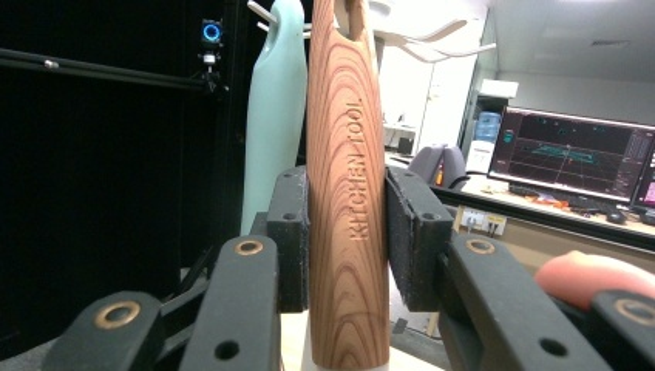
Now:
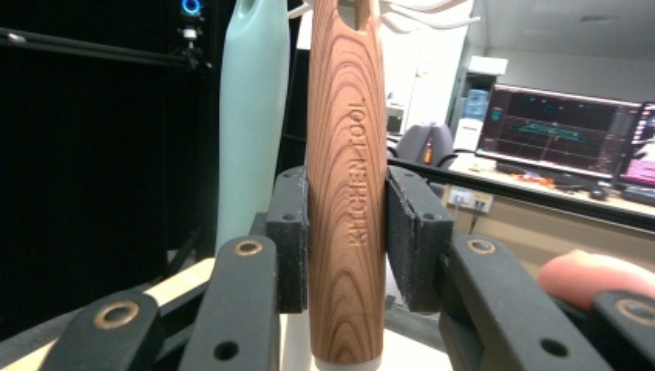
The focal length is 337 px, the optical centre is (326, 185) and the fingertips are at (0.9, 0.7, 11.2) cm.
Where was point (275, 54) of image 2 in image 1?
[294, 79]
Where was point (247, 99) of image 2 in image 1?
[269, 119]
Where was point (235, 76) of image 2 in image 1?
[259, 99]
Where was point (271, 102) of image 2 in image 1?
[288, 121]
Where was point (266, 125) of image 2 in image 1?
[283, 142]
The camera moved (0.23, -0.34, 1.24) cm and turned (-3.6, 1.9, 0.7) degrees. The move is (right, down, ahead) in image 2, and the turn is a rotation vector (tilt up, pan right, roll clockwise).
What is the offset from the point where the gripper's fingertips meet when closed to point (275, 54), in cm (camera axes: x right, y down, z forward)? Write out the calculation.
Same point in image 1: (294, 79)
Lens distortion: small
Corrected for the turn = (294, 79) rotated by (3.6, -1.9, -0.7) degrees = (280, 55)
Shift in x = 280 − 275 = 5 px, too small to triangulate
Estimated depth ≈ 12.3 cm
Right of the camera = (x − centre x) × depth ÷ focal length = (275 − 326) × 12.3 ÷ 337 = -1.9 cm
Down from the camera = (y − centre y) × depth ÷ focal length = (54 − 185) × 12.3 ÷ 337 = -4.8 cm
From the fingertips = (right, down, depth) − fingertips = (-1.9, -4.8, 12.3) − (0.9, 0.7, 11.2) = (-2.8, -5.5, 1.1) cm
If I closed now, would that point be between the fingertips? no
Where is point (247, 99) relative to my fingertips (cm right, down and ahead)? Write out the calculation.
Same point in image 1: (269, 119)
Lens distortion: small
Corrected for the turn = (269, 119) rotated by (3.6, -1.9, -0.7) degrees = (256, 97)
Shift in x = 256 − 247 = 9 px, too small to triangulate
Estimated depth ≈ 12.6 cm
Right of the camera = (x − centre x) × depth ÷ focal length = (247 − 326) × 12.6 ÷ 337 = -3.0 cm
Down from the camera = (y − centre y) × depth ÷ focal length = (99 − 185) × 12.6 ÷ 337 = -3.2 cm
From the fingertips = (right, down, depth) − fingertips = (-3.0, -3.2, 12.6) − (0.9, 0.7, 11.2) = (-3.9, -3.9, 1.4) cm
If I closed now, would that point be between the fingertips? no
